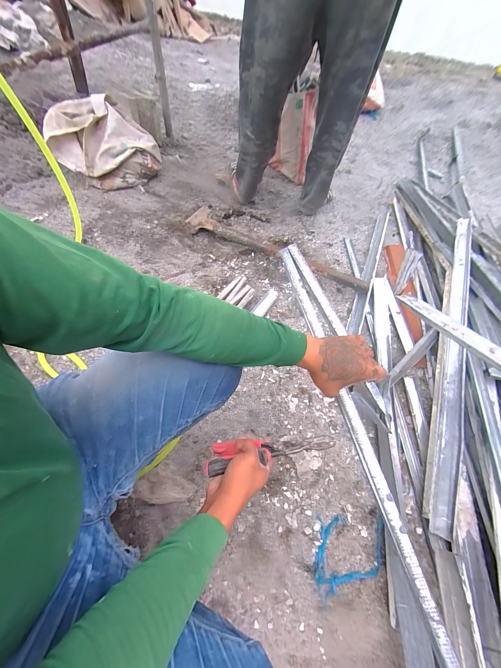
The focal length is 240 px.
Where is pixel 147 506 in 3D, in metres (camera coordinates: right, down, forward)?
(-0.253, 0.423, 0.582)

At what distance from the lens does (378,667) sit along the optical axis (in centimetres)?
50.4

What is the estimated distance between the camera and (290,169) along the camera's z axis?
4.490ft

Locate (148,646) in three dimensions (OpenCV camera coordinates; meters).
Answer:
(-0.096, 0.293, 0.222)

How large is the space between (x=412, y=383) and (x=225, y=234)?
38.66 inches

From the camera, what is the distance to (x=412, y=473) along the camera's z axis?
0.693m

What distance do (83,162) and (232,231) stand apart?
0.692 m

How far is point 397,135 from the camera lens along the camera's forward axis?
175.0 centimetres

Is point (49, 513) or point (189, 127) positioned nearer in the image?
point (49, 513)

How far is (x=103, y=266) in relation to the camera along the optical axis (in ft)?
0.837

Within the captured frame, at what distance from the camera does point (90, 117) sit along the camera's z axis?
97.1 centimetres

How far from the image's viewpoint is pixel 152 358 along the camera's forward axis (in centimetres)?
36.4

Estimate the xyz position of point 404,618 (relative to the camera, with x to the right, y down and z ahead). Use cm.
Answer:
(32.5, 60.2, 50.2)

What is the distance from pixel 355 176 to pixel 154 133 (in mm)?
1215

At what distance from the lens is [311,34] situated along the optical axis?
2.227 feet

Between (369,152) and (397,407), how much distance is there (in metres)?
1.814

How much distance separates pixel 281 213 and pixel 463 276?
35.21 inches

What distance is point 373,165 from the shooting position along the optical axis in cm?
162.9

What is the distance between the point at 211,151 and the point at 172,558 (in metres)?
1.932

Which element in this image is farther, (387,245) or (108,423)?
(387,245)

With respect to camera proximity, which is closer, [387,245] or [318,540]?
[318,540]

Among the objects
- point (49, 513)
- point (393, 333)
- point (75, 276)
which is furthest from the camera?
point (393, 333)

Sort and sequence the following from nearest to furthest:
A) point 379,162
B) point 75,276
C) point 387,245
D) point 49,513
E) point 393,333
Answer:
point 75,276, point 49,513, point 393,333, point 387,245, point 379,162
